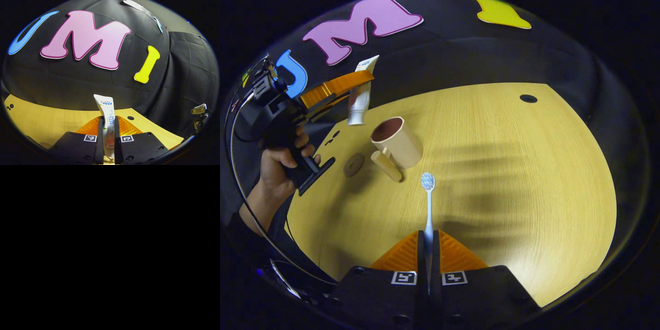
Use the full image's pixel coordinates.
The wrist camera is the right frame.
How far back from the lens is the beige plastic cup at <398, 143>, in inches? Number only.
10.3
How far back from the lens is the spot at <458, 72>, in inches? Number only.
15.7
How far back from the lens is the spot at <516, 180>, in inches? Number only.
9.0
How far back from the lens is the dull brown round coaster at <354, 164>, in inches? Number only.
16.0
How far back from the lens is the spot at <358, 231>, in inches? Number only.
10.3
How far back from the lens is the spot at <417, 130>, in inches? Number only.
15.6
